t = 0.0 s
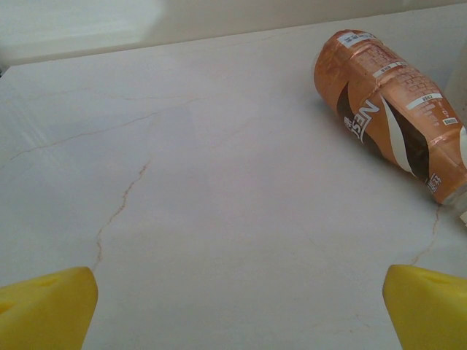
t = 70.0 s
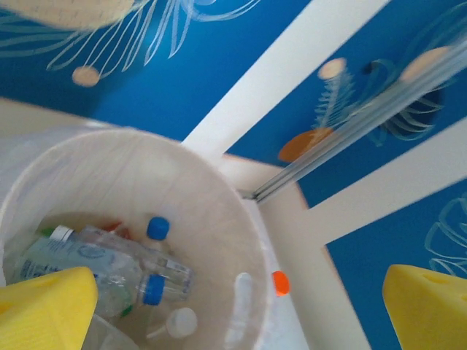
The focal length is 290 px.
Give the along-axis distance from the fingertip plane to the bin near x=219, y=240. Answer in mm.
242
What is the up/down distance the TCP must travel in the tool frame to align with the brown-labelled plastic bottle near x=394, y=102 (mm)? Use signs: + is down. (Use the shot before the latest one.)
-36
